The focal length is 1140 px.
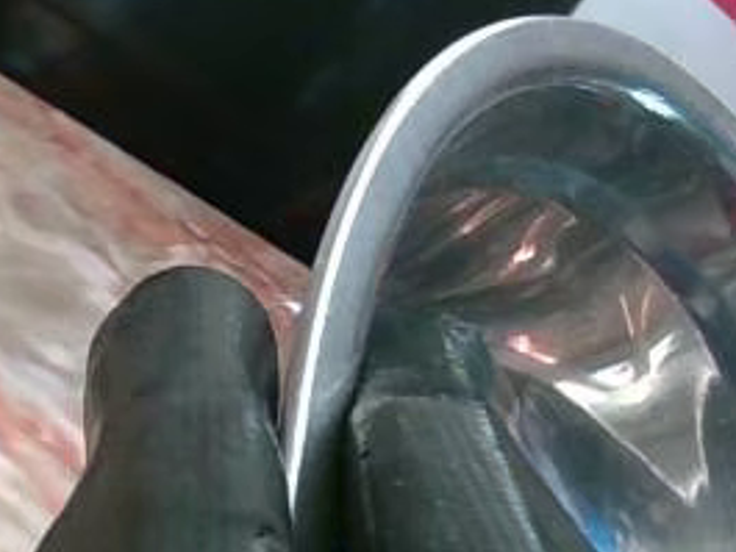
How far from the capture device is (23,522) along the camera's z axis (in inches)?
15.41

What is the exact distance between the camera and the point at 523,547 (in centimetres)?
6.7

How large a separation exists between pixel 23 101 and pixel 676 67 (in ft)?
2.633

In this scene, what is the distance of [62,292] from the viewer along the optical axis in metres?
0.604

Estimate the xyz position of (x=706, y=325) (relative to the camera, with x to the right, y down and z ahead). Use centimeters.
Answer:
(5.3, 0.8, 18.9)

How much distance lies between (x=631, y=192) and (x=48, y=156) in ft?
2.295

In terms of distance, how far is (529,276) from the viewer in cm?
17.1

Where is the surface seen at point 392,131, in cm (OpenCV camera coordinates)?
(0.2, -1.3, 10.4)

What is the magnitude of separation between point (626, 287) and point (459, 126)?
0.242 ft

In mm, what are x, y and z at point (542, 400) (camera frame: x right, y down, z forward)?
(27, 20, 181)

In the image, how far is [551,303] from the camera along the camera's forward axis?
0.176m

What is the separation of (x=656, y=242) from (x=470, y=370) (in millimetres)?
98

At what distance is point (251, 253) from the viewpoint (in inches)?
38.80

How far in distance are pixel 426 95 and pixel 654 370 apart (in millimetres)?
95

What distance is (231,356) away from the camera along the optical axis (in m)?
0.083

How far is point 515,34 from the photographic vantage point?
12.9cm

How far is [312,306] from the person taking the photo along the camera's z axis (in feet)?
0.290
